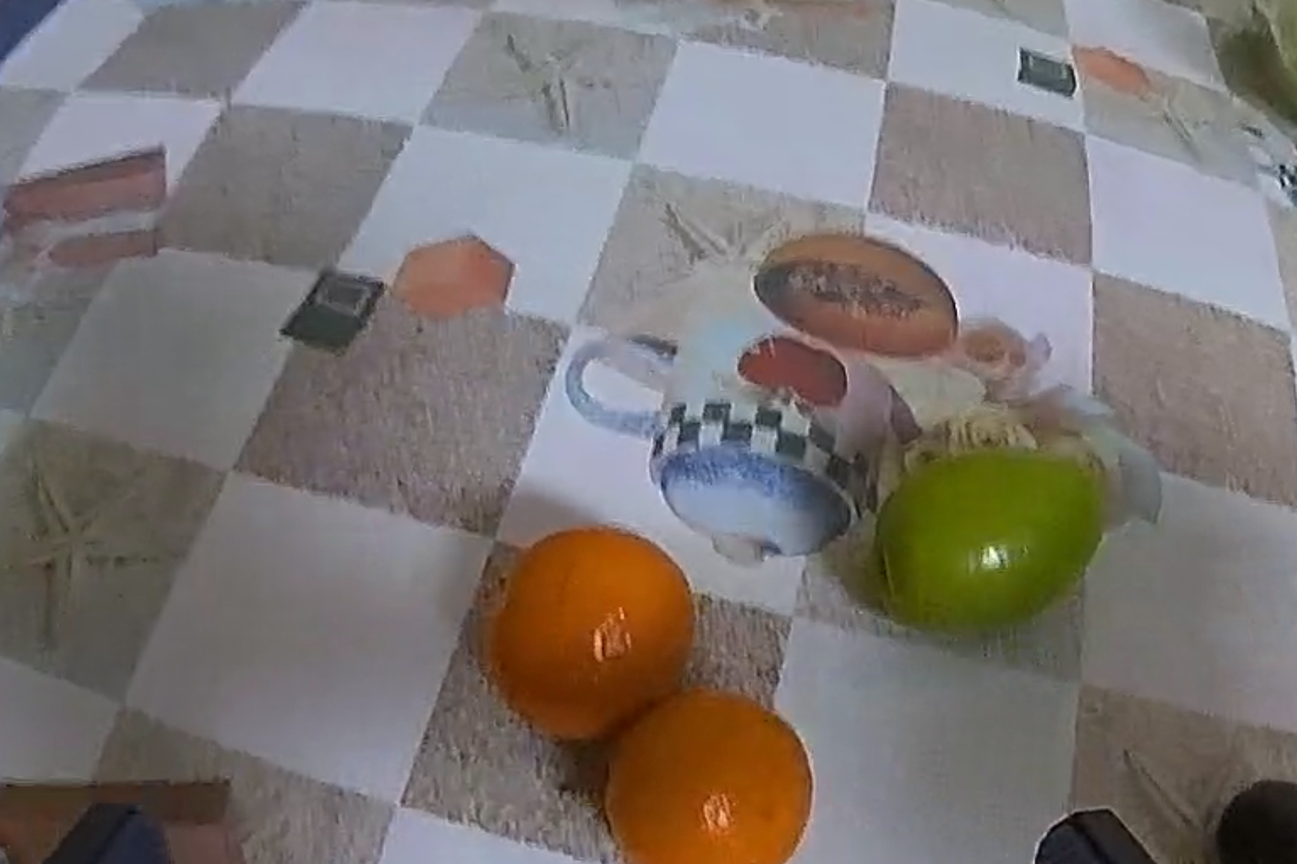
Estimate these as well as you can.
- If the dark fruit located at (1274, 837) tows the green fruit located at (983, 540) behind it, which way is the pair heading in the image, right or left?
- Right
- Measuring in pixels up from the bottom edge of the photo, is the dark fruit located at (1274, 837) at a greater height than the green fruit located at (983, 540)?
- No
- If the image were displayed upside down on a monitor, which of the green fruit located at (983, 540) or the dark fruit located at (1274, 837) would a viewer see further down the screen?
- The green fruit
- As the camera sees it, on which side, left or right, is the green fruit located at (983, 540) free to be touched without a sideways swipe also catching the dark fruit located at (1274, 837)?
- Left
